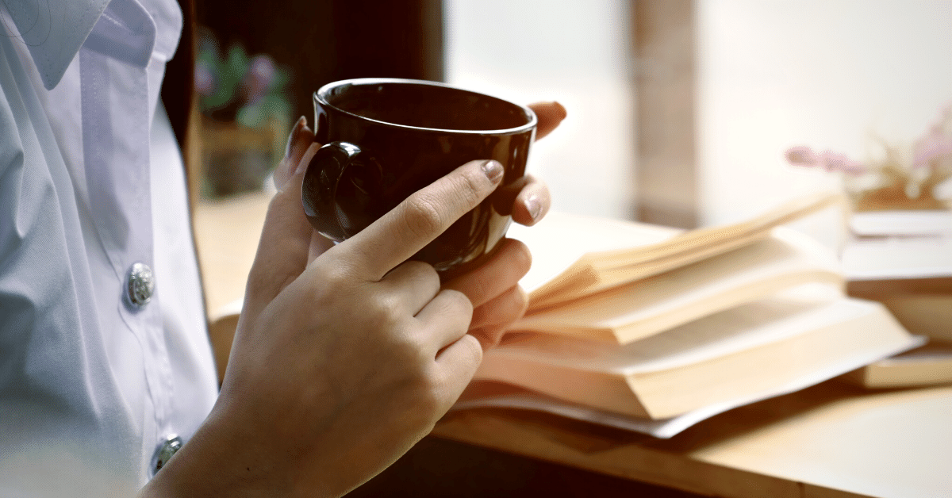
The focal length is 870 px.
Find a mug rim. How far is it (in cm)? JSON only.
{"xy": [367, 82], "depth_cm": 38.0}
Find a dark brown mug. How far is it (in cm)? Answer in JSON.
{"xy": [411, 158], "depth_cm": 32.2}
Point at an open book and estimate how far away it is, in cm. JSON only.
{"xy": [677, 320], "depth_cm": 41.5}
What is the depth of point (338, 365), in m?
0.317
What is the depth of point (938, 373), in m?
0.442
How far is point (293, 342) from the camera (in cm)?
31.6
